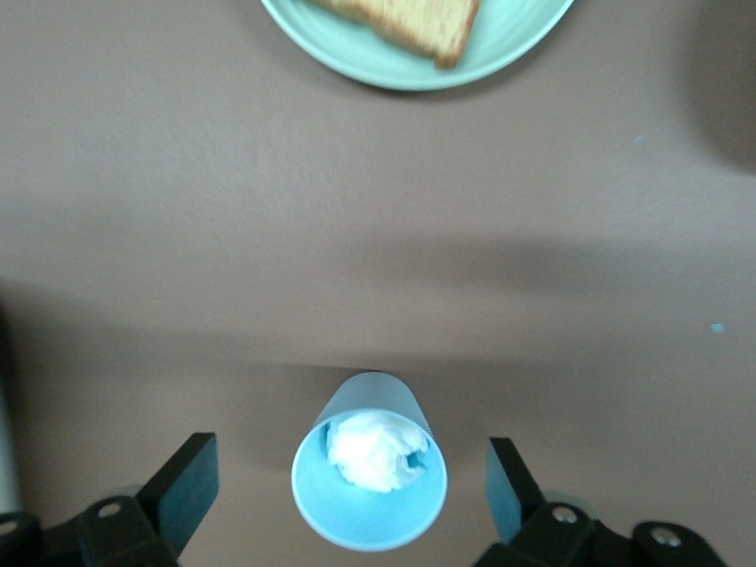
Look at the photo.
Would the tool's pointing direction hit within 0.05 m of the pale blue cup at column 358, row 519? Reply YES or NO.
NO
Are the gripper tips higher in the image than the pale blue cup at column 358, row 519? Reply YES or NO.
YES
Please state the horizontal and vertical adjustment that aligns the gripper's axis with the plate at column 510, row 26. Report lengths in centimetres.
right 8.4 and up 20.3
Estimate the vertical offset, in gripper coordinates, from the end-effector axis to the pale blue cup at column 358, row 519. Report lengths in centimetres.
down 7.1
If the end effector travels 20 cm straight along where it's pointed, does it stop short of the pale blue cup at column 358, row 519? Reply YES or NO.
NO
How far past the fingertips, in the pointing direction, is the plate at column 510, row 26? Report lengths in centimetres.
11.4
